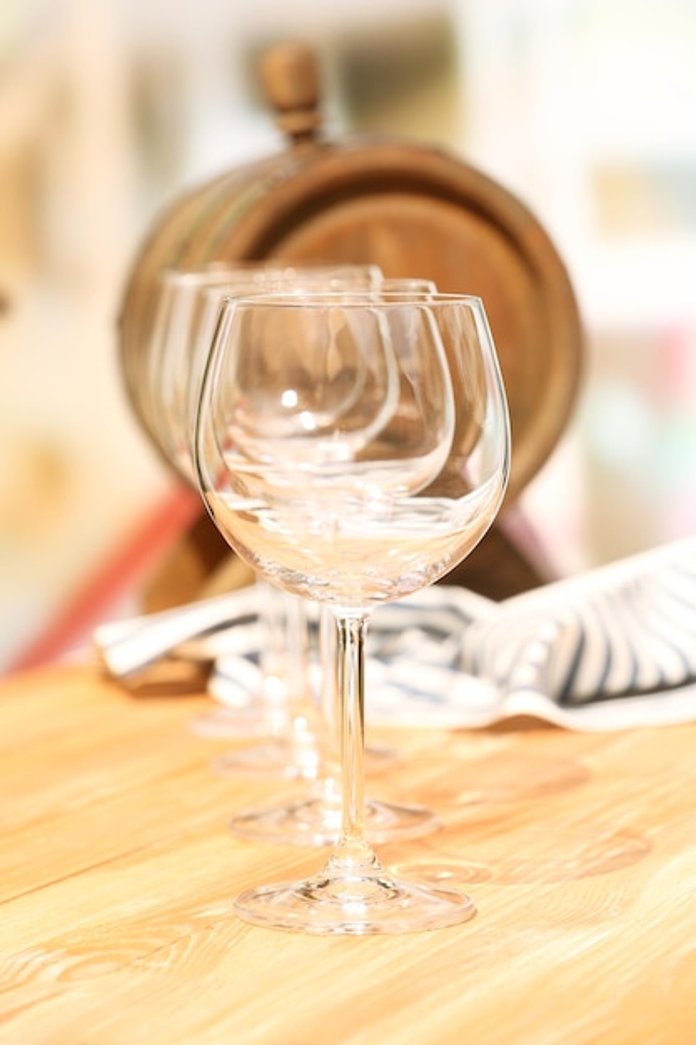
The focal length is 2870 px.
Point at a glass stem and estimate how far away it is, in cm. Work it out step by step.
Location: (351, 742)
Edge pixels: (351, 615), (354, 865)
Size in pixels = sqrt((354 - 351)^2 + (865 - 615)^2) = 250 px
True size ≈ 7.9 cm
Depth = focal length * true size / size in pixels = 2870 * 7.9 / 250 = 90.7 cm
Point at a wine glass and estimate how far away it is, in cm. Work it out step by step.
Location: (351, 513)
Edge pixels: (351, 297), (351, 933)
Size in pixels = 933 - 297 = 636 px
True size ≈ 19.7 cm
Depth = focal length * true size / size in pixels = 2870 * 19.7 / 636 = 88.9 cm
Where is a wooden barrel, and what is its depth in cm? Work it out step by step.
Location: (388, 234)
Edge pixels: (211, 181), (581, 331)
Size in pixels = sqrt((581 - 211)^2 + (331 - 181)^2) = 399 px
True size ≈ 20.1 cm
Depth = focal length * true size / size in pixels = 2870 * 20.1 / 399 = 144.6 cm
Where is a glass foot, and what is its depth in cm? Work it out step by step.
Location: (354, 905)
Edge pixels: (234, 905), (474, 907)
Size in pixels = sqrt((474 - 234)^2 + (907 - 905)^2) = 240 px
True size ≈ 7.6 cm
Depth = focal length * true size / size in pixels = 2870 * 7.6 / 240 = 90.9 cm
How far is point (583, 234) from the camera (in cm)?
162.5
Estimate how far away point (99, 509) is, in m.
1.795
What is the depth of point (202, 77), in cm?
173.7
